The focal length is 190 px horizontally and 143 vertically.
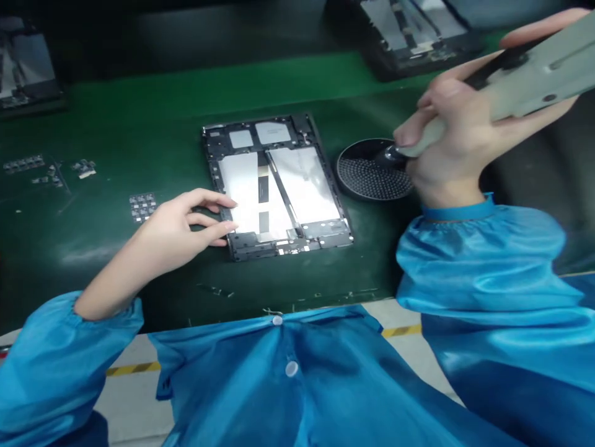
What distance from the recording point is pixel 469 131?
6.99 inches

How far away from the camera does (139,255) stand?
13.7 centimetres

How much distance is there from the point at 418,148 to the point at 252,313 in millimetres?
304

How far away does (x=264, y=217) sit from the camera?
0.794 feet

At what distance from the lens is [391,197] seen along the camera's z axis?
310 mm

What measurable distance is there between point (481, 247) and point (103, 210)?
1.430 feet

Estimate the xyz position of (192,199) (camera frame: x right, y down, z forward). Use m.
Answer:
(-0.110, -0.034, 0.182)

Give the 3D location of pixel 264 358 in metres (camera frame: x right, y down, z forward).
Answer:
(-0.048, 0.248, 0.273)

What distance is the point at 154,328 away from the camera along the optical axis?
0.207 meters

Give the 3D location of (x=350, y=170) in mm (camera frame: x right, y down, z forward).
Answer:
(68, -100, 303)

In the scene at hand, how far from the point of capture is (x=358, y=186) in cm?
30.0

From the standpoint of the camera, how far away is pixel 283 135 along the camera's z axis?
268 millimetres

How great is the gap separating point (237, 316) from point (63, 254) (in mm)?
266

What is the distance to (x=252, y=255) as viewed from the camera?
23.0 cm

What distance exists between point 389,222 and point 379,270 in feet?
0.286

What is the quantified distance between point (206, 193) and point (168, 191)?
0.091m

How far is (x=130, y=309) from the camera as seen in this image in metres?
0.170
